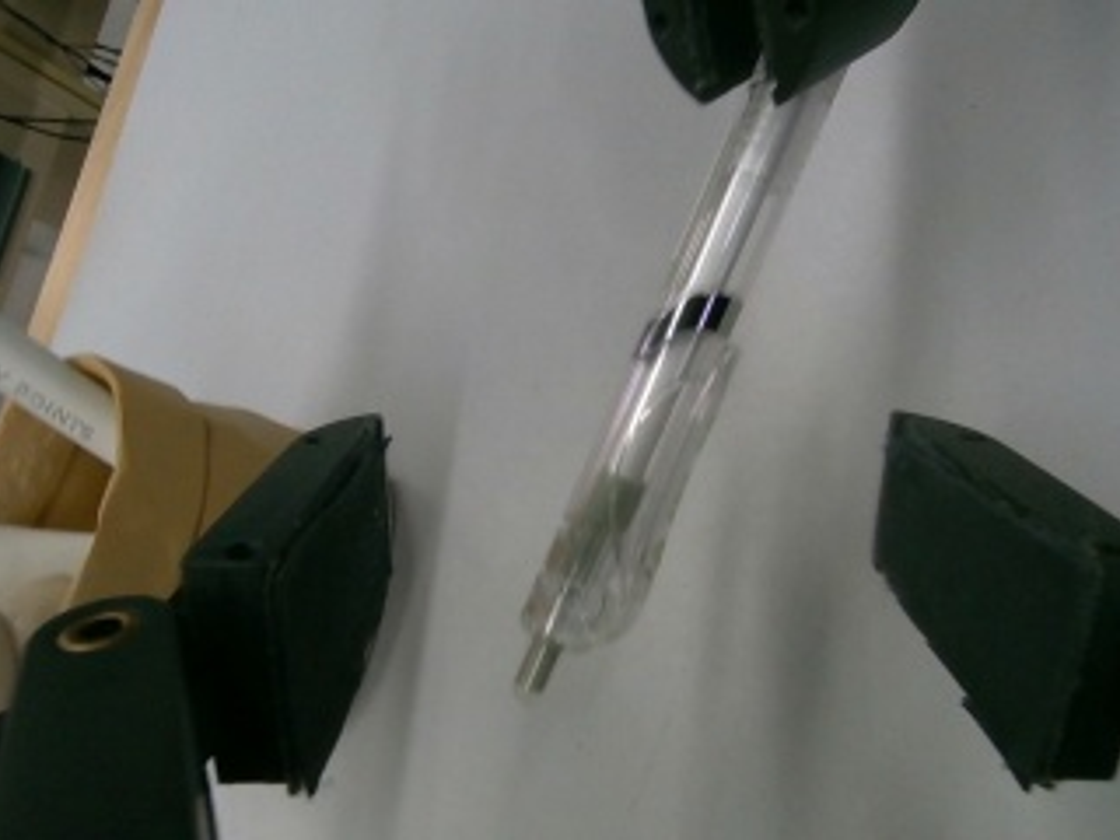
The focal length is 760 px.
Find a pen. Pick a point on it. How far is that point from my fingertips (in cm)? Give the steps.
Where the fingertips would meet: at (626, 463), depth: about 11.2 cm
Pen: at (596, 579), depth: about 10.5 cm
Ahead = object depth - fingertip depth = 10.5 - 11.2 = -0.7 cm
Right of the fingertips: about -0.5 cm
Down from the fingertips: about 1.6 cm
Distance = sqrt(ahead^2 + right^2 + down^2) = sqrt((-0.7)^2 + (-0.5)^2 + 1.6^2) = 1.8 cm
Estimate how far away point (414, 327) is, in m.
0.23
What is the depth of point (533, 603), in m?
0.11
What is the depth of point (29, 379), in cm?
15.5
